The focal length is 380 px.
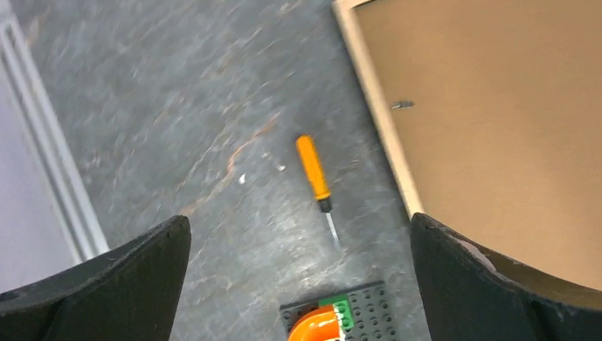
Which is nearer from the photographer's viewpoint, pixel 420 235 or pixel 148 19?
pixel 420 235

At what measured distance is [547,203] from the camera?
41.8 cm

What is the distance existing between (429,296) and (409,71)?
1.121 feet

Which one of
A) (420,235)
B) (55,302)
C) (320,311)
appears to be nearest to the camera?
(55,302)

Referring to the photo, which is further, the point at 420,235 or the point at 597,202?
the point at 597,202

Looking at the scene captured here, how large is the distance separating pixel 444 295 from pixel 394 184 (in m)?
0.330

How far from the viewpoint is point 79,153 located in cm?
45.5

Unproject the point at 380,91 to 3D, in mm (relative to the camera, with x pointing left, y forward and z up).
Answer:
(-89, 422, 88)

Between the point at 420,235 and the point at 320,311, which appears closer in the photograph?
the point at 420,235

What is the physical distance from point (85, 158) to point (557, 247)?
55.9cm

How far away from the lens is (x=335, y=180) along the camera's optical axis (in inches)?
17.25

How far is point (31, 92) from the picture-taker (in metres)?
0.459

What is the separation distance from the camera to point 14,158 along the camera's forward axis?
466 mm

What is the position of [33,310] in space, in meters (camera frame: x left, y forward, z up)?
(0.045, 0.063, -0.024)

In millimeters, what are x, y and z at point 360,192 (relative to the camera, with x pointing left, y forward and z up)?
(-69, 437, -26)

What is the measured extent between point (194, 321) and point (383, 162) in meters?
0.294

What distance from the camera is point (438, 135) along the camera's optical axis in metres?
0.421

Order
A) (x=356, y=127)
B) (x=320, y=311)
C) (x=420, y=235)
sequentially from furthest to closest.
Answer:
(x=356, y=127) > (x=320, y=311) > (x=420, y=235)

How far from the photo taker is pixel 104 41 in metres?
0.450

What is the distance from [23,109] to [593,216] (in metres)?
0.683

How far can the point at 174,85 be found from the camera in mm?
447

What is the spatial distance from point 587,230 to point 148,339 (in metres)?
0.478

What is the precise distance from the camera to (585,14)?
1.343 feet
